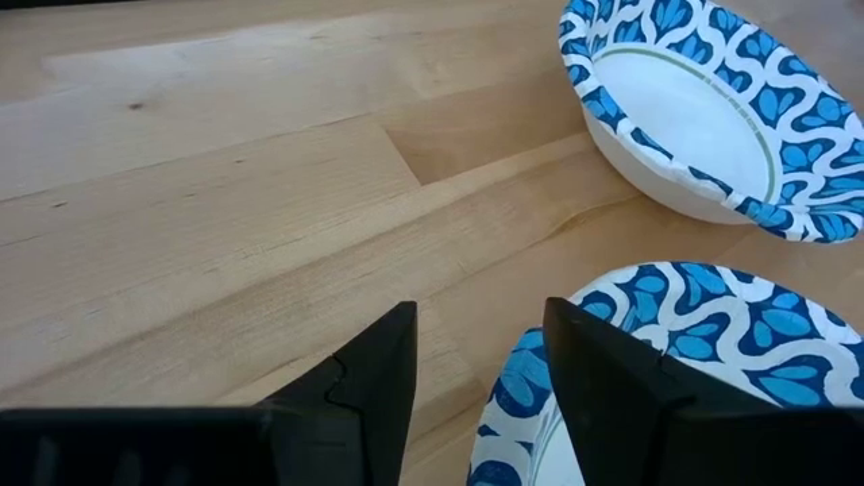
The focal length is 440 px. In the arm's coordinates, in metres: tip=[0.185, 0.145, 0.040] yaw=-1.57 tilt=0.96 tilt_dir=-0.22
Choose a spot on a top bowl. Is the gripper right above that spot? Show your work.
Top bowl: at (685, 76)
Going straight down, the gripper lands at: (424, 376)
Gap right in the picture ~ 0.163 m
Gap up in the picture ~ 0.198 m
Picture right, in the arm's axes = (cos(yaw), sin(yaw)) = (cos(-1.57), sin(-1.57)) = (0.001, -1.000)
Picture up, in the arm's axes = (-sin(yaw), cos(yaw)) = (1.000, 0.001)
Move = gap right * picture right + gap up * picture up = 0.163 * (0.001, -1.000) + 0.198 * (1.000, 0.001) = (0.198, -0.163) m
New position = tip + move = (0.185, 0.145) + (0.198, -0.163) = (0.383, -0.018) m
Length of the move = sqrt(0.198**2 + (-0.163)**2) = 0.256 m
Lined up (within 0.02 m)? 0.256 >= 0.02, so no
